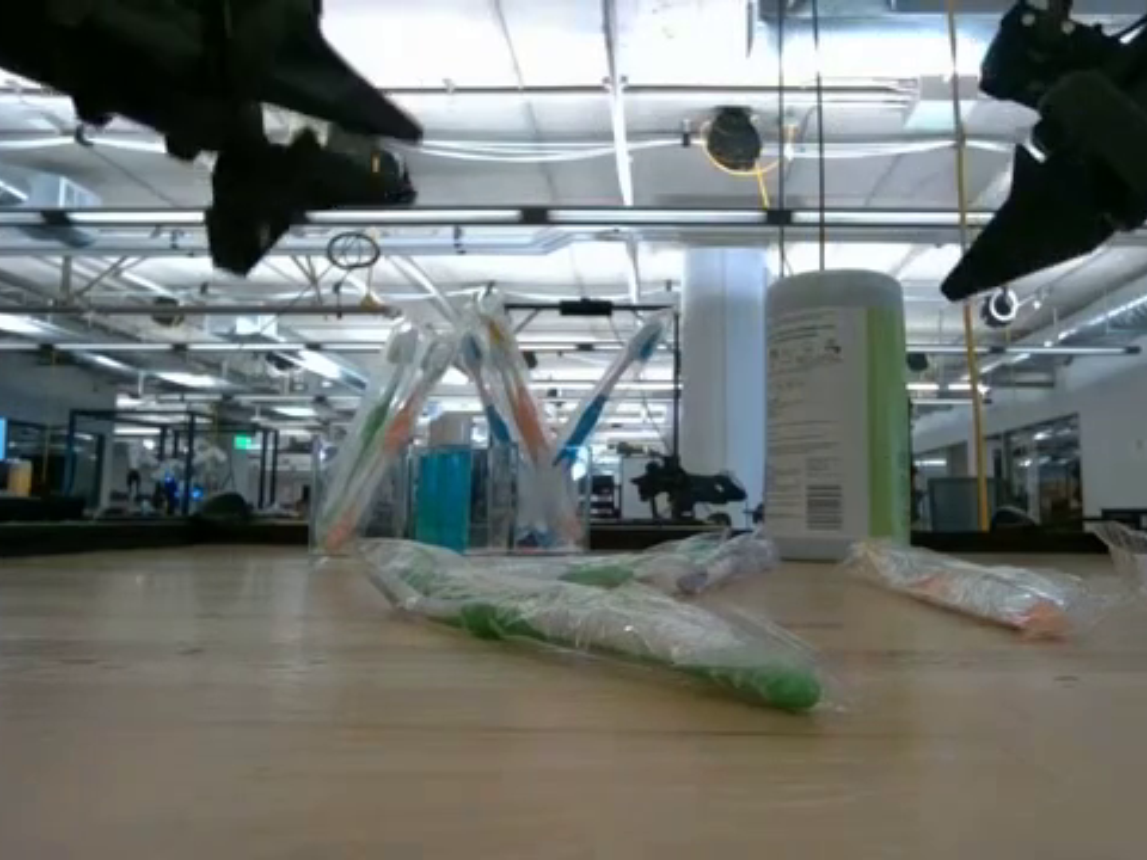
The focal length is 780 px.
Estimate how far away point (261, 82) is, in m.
0.319
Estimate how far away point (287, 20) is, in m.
0.334
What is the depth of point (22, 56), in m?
0.333
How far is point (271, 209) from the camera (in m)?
0.371
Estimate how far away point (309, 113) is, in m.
0.332
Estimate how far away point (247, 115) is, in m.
0.360
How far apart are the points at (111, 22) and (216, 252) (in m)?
0.107
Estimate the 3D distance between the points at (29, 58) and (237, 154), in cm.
8.3
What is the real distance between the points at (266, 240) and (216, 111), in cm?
8.7
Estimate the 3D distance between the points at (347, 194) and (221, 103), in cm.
6.2
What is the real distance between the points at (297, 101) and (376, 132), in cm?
3.3
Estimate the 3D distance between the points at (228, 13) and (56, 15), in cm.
7.4
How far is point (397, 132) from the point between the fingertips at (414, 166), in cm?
2.2
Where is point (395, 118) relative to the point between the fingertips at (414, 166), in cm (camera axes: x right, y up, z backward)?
-0.2, 1.4, 2.0
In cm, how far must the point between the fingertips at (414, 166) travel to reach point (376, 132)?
2.5
